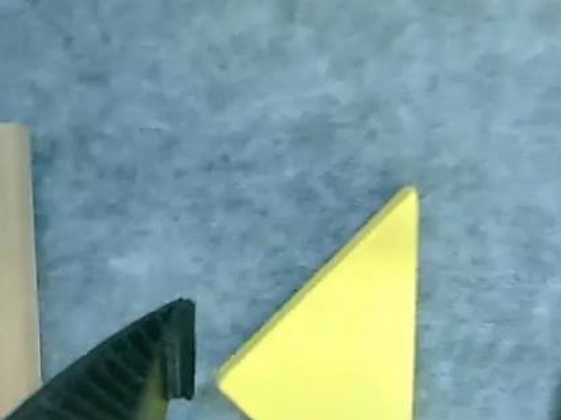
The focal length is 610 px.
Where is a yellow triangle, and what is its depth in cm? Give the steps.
Pixel: (320, 378)
Endpoints: (238, 353), (414, 358)
Apparent size = √((414 - 238)² + (358 - 353)²) = 176 px
Physical size ≈ 4.4 cm
Distance from the camera = focal length × physical size / apparent size = 610 × 4.4 / 176 = 15.2 cm
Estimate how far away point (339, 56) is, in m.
0.146
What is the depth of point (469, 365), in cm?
15.5
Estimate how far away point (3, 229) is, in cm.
14.5
